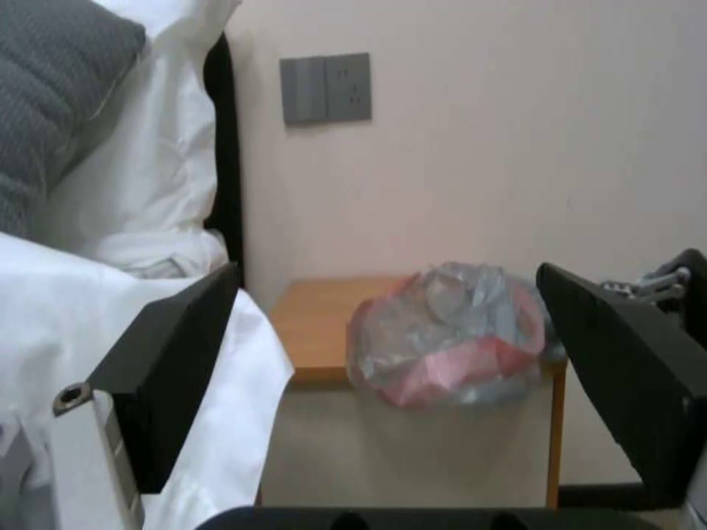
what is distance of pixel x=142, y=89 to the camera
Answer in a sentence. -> That's 0.505m.
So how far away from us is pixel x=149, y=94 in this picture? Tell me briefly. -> 0.511m from the camera.
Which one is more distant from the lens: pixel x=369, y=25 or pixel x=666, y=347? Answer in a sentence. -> Pixel x=369, y=25 is farther.
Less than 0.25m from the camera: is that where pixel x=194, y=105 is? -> No
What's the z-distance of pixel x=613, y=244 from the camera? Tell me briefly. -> 0.713m.
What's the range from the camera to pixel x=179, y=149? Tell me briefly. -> Roughly 0.545m from the viewpoint.
